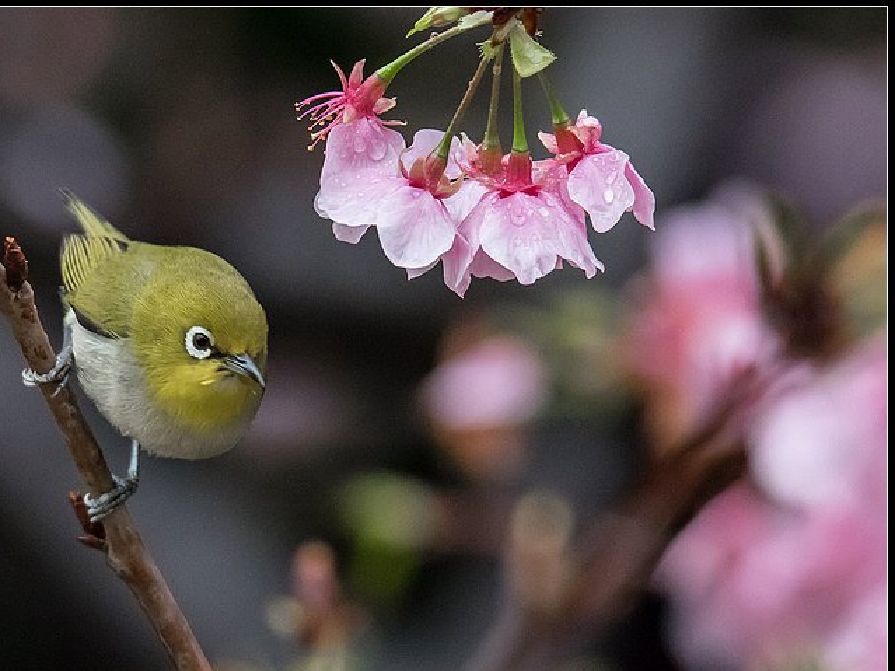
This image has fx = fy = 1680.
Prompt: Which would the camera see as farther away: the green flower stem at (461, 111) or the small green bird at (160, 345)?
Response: The small green bird

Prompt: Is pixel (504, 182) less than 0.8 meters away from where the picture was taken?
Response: Yes

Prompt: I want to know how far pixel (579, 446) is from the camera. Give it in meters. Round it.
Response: About 0.62 meters

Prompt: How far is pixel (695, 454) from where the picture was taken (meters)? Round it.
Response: About 0.44 meters

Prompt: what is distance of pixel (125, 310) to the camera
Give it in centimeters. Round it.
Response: About 46 centimeters

